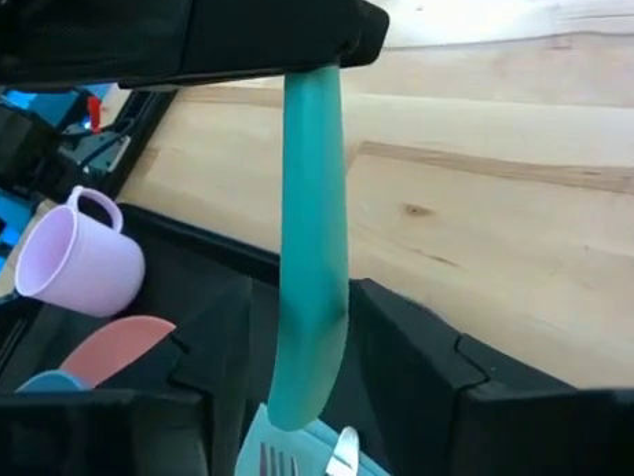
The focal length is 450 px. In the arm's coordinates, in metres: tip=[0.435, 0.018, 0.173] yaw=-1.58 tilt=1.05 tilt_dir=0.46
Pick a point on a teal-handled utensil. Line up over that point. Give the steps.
Teal-handled utensil: at (312, 332)
Where the gripper would land: (312, 303)
Gap right in the picture ≈ -0.001 m
Gap up in the picture ≈ -0.006 m
Picture right, in the arm's axes = (cos(yaw), sin(yaw)) = (cos(-1.58), sin(-1.58)) = (-0.009, -1.000)
Picture up, in the arm's axes = (-sin(yaw), cos(yaw)) = (1.000, -0.009)
Move = gap right × picture right + gap up × picture up = -0.001 × (-0.009, -1.000) + (-0.006) × (1.000, -0.009) = (-0.006, 0.001) m
Goal = tip + move = (0.435, 0.018) + (-0.006, 0.001) = (0.429, 0.019) m
Length of the move = √((-0.006)² + 0.001²) = 0.006 m
Lined up already (within 0.02 m)? 0.006 < 0.02, so yes
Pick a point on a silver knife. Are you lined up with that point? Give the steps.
Silver knife: at (345, 449)
Where the gripper would land: (312, 303)
Gap right in the picture ≈ -0.088 m (measured parallel to the ground, though from here the point appears right of the landing spot)
Gap up in the picture ≈ -0.020 m
Picture right, in the arm's axes = (cos(yaw), sin(yaw)) = (cos(-1.58), sin(-1.58)) = (-0.009, -1.000)
Picture up, in the arm's axes = (-sin(yaw), cos(yaw)) = (1.000, -0.009)
Move = gap right × picture right + gap up × picture up = -0.088 × (-0.009, -1.000) + (-0.020) × (1.000, -0.009) = (-0.019, 0.088) m
Goal = tip + move = (0.435, 0.018) + (-0.019, 0.088) = (0.416, 0.106) m
Length of the move = √((-0.019)² + 0.088²) = 0.090 m
Lined up (within 0.02 m)? 0.090 ≥ 0.02, so no
